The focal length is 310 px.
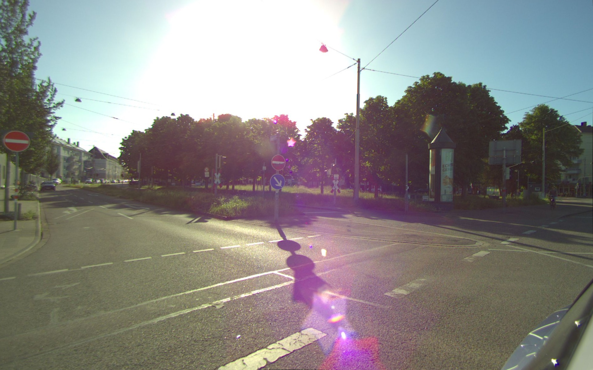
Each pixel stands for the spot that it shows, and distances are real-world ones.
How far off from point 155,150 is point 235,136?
2732cm

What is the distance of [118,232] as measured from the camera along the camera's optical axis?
9427 mm

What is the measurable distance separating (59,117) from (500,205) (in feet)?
95.9

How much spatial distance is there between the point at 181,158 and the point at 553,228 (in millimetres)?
41222

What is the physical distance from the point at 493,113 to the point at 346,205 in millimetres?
23409

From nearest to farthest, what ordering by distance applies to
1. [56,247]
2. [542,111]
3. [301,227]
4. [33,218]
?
1. [56,247]
2. [301,227]
3. [33,218]
4. [542,111]

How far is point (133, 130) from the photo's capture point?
70.6m

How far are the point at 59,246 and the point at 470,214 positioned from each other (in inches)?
739

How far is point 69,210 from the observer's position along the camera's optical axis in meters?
16.4

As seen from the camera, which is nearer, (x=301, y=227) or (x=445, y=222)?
(x=301, y=227)

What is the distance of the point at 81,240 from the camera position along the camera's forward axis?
8104 mm

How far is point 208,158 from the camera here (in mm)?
36496

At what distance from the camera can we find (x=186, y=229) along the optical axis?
32.6 feet

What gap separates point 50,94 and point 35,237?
7.85 metres

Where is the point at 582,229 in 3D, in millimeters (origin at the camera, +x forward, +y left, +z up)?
(11320, -10684, -1710)

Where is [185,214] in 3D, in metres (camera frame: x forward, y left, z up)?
(14.40, 5.03, -1.50)

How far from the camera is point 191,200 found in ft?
57.0

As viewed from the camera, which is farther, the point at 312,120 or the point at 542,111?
the point at 542,111

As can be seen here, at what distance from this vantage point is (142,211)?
15772 mm

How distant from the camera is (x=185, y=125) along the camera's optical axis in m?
49.3

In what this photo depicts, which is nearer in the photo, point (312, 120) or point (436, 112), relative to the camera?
point (436, 112)

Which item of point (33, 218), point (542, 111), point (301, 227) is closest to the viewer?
point (301, 227)

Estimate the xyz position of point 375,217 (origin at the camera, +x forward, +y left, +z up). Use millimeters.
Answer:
(14663, -3966, -1679)
